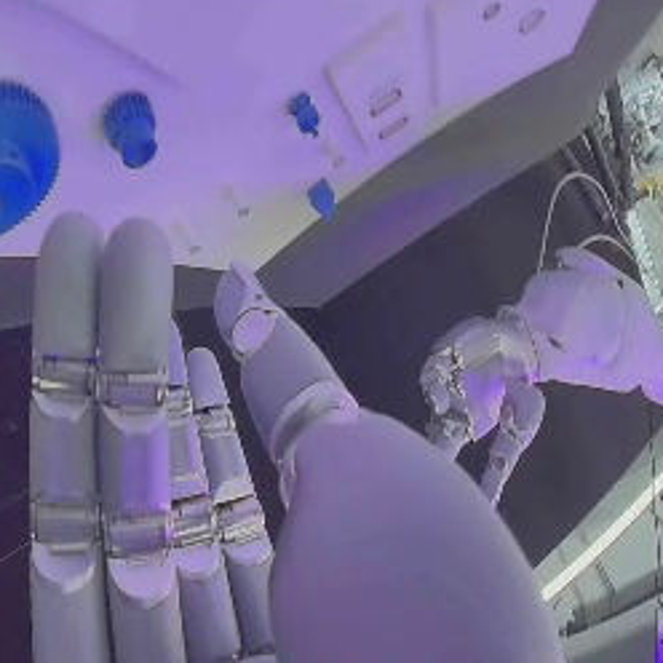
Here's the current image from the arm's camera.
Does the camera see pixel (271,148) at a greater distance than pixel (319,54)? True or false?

True.

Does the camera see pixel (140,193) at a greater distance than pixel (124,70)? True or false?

True.

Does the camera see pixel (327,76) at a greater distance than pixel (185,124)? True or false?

True.

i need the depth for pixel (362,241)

57.0 centimeters.

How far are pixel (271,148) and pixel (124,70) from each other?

12.1 centimeters.

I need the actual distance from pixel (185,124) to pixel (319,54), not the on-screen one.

7.6 centimeters.

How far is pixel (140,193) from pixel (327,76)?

12.0 centimeters.

